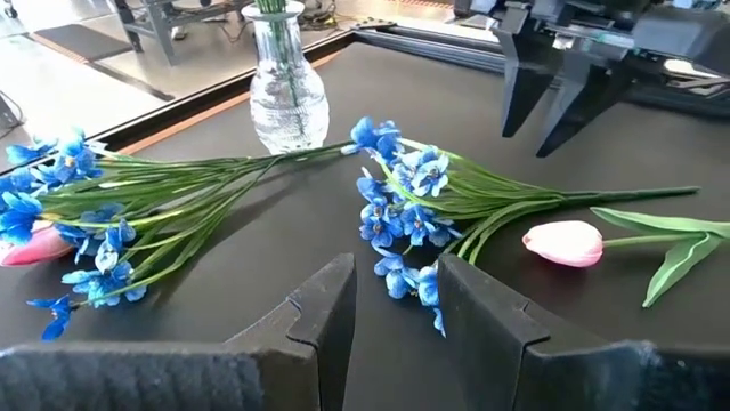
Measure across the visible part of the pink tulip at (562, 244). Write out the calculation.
True size ≈ 2.9 cm
Edge pixels: (562, 222), (562, 264)
Size in the image = 264 - 222 = 42 px
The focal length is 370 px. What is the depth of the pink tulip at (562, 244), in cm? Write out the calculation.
Distance from the camera = focal length · true size / size in the image = 370 · 2.9 / 42 = 25.5 cm
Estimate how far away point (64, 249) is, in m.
0.265
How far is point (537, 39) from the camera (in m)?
0.256
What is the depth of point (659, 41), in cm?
16.9
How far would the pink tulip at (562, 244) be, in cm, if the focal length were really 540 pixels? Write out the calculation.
Distance from the camera = focal length · true size / size in the image = 540 · 2.9 / 42 = 37.3 cm
